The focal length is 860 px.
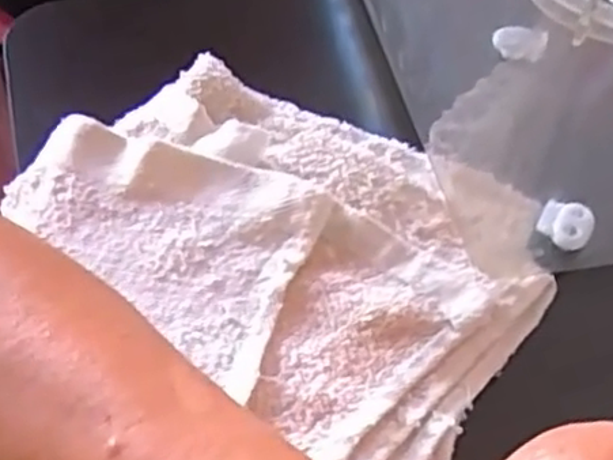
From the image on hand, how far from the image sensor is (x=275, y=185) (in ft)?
1.089

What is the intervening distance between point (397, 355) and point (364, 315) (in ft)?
0.060

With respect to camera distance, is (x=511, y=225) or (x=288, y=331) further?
(x=511, y=225)

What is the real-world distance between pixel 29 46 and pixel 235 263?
0.192 meters

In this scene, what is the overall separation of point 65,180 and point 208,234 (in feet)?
0.205

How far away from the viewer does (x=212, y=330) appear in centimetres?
30.1

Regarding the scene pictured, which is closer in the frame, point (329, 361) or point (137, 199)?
point (329, 361)

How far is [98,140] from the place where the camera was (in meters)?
0.340

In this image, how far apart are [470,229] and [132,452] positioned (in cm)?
17.9

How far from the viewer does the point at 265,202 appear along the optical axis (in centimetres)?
32.8

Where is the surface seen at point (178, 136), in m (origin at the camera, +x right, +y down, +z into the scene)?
(-0.052, -0.038, 0.344)

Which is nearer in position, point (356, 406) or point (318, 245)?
point (356, 406)

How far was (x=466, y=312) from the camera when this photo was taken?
1.038ft

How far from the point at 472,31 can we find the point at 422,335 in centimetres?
11.6

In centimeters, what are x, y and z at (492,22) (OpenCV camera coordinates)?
(6.9, -7.7, 32.1)

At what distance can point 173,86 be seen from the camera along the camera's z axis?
36.3cm

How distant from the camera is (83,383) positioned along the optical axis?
8.81 inches

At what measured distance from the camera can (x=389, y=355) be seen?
0.303 m

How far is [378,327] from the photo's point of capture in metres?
0.307

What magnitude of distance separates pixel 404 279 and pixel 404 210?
32 millimetres

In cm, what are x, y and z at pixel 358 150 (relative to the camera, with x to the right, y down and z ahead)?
(2.1, -3.3, 35.8)
